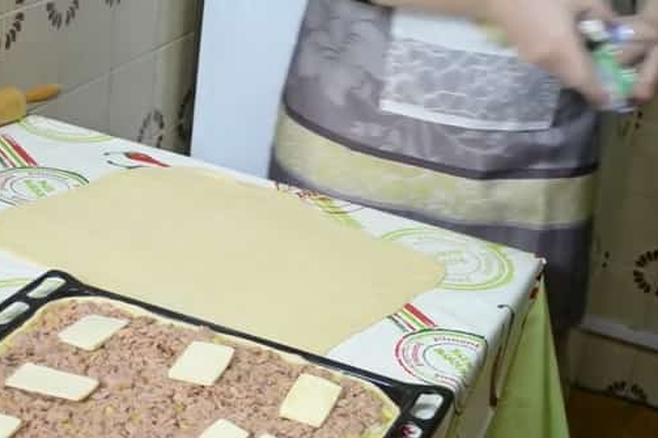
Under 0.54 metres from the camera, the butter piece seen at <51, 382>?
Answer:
No.
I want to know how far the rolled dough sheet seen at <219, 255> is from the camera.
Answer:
1.51 metres.
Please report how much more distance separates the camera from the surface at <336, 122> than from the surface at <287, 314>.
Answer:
0.34 metres.
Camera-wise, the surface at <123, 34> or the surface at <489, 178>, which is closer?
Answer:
The surface at <489, 178>.
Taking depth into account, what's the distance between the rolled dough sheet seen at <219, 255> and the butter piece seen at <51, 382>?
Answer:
0.27 metres.
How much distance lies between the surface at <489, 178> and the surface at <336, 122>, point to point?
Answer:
0.16 metres.
